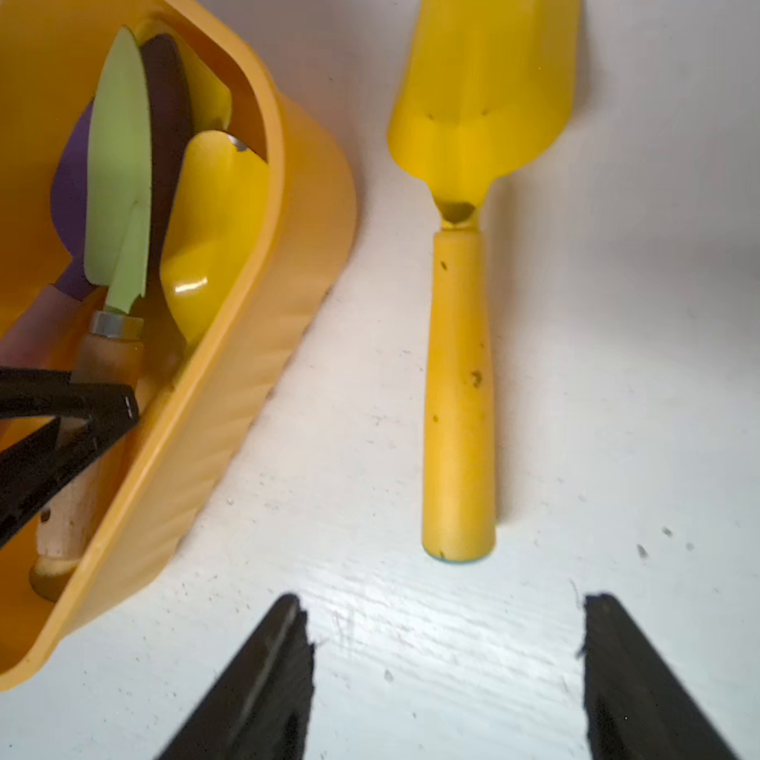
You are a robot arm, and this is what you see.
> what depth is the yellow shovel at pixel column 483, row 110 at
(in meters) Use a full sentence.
Relative to the camera, the yellow shovel at pixel column 483, row 110 sits at a depth of 0.170 meters.
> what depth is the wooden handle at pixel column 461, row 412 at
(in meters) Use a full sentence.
Relative to the camera, the wooden handle at pixel column 461, row 412 sits at a depth of 0.172 meters.
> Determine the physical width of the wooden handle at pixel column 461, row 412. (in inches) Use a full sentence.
In reality, the wooden handle at pixel column 461, row 412 is 0.8 inches wide.
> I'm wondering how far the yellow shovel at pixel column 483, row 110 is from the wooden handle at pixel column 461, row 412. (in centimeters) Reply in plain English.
Straight-line distance, the wooden handle at pixel column 461, row 412 to the yellow shovel at pixel column 483, row 110: 8.8 centimeters.
